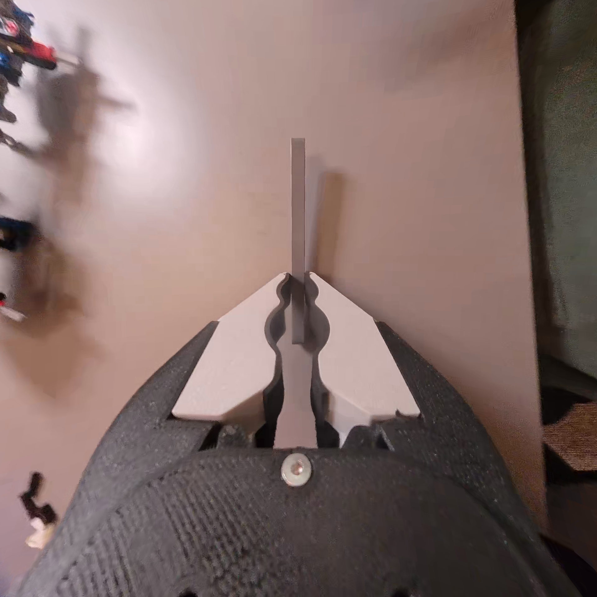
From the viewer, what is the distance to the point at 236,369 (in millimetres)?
76

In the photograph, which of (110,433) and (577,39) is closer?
(110,433)

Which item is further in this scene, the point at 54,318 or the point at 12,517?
the point at 12,517

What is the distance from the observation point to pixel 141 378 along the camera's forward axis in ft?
0.60

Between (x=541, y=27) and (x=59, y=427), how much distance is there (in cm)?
40.2

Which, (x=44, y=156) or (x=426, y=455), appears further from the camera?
(x=44, y=156)

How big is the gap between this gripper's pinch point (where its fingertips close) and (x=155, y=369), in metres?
0.13

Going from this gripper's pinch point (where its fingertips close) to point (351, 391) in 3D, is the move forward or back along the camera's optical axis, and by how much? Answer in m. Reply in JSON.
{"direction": "back", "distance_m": 0.082}

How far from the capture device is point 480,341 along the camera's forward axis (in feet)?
0.49

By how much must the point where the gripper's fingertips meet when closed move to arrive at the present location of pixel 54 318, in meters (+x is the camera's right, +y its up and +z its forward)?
(-0.184, -0.029, 0.036)

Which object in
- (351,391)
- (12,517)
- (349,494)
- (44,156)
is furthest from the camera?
(12,517)

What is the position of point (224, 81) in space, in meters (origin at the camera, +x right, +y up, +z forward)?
(-0.046, 0.137, 0.157)

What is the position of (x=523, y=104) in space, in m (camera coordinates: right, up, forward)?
(0.124, 0.107, 0.138)

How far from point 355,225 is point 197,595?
0.507 ft

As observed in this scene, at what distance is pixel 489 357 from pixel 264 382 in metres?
0.14

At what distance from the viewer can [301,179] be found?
14.6cm

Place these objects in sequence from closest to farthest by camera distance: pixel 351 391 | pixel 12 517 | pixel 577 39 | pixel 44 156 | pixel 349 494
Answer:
pixel 349 494 → pixel 351 391 → pixel 577 39 → pixel 44 156 → pixel 12 517

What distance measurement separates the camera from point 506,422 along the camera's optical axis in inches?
5.89

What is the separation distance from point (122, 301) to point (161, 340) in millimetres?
40

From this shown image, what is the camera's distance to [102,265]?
7.09 inches

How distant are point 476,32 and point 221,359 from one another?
211mm

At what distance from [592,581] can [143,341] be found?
307 mm

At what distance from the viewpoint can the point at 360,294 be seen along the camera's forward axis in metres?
0.16

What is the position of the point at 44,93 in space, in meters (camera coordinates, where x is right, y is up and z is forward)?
(-0.178, 0.144, 0.175)

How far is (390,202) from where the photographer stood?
0.491ft

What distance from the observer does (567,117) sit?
12.4 centimetres

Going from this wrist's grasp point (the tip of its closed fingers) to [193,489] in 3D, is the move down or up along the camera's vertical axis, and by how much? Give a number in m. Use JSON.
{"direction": "down", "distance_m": 0.050}
